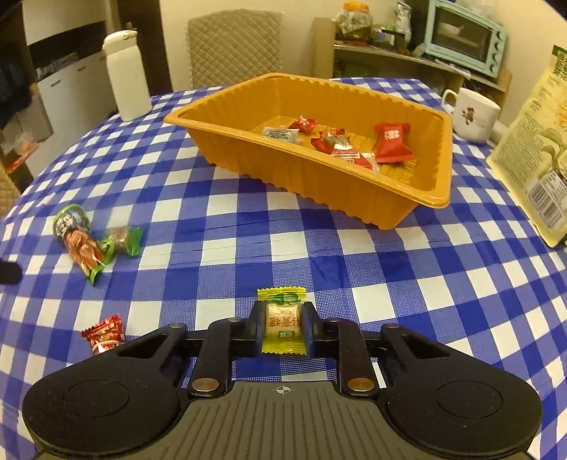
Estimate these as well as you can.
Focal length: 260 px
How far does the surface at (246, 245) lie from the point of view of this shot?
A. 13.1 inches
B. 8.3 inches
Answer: B. 8.3 inches
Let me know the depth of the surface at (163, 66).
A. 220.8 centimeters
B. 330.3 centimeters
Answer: A. 220.8 centimeters
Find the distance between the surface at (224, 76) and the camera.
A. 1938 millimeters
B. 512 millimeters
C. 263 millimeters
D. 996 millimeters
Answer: D. 996 millimeters
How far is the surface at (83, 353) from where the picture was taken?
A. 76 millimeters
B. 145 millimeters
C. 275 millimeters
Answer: B. 145 millimeters
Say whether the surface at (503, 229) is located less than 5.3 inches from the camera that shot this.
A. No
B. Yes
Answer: A. No
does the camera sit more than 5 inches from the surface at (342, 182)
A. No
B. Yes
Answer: B. Yes
